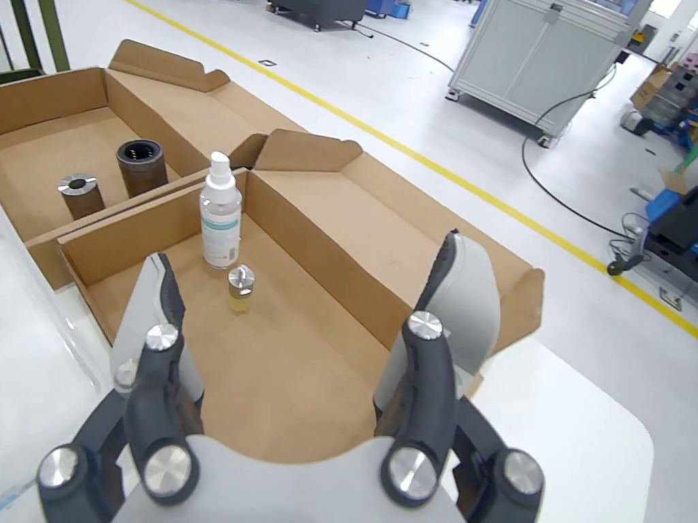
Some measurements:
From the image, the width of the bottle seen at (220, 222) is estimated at thirty-nine millimetres.
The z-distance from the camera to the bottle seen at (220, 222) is three hundred eighteen millimetres.
